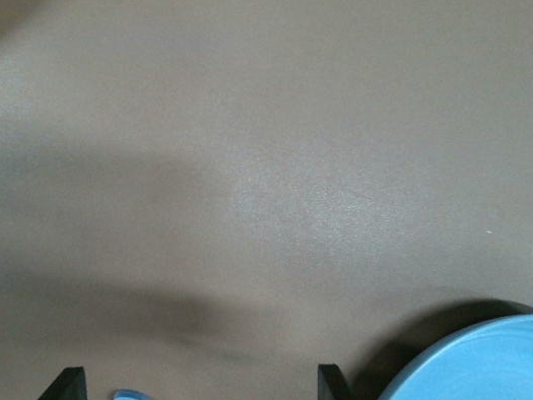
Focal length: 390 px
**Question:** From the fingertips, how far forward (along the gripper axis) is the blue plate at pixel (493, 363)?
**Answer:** 2.3 in.

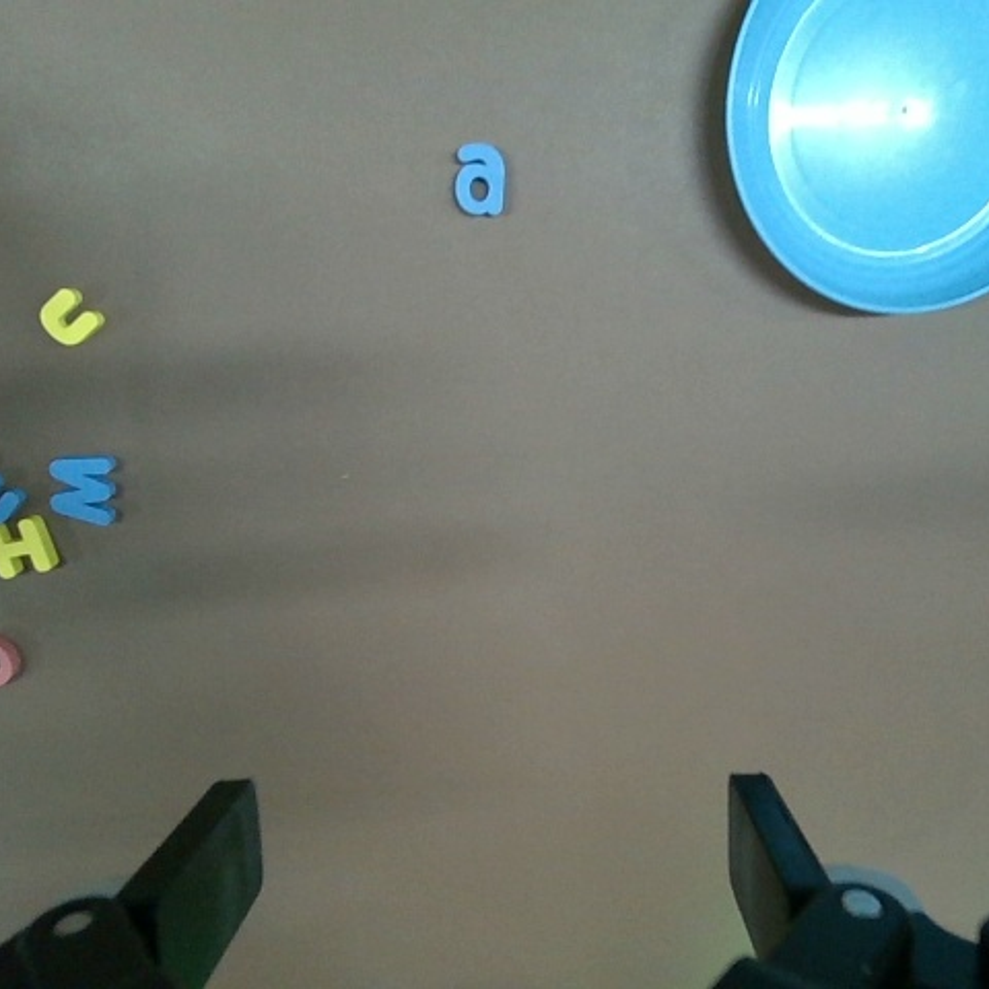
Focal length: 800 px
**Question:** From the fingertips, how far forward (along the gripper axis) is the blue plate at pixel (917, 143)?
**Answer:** 10.2 in.

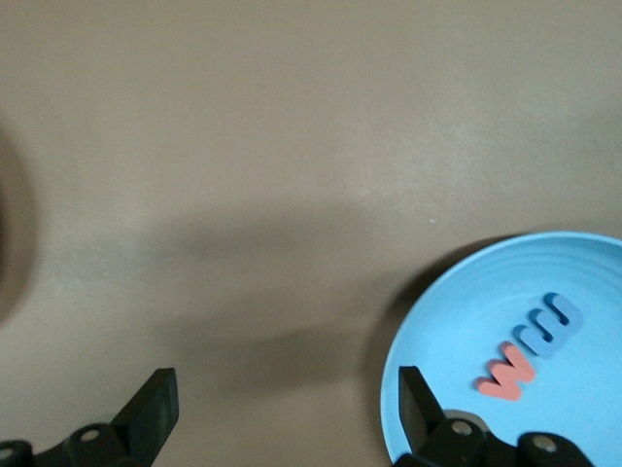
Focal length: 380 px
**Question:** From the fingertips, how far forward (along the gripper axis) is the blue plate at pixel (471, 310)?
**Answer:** 2.6 in.

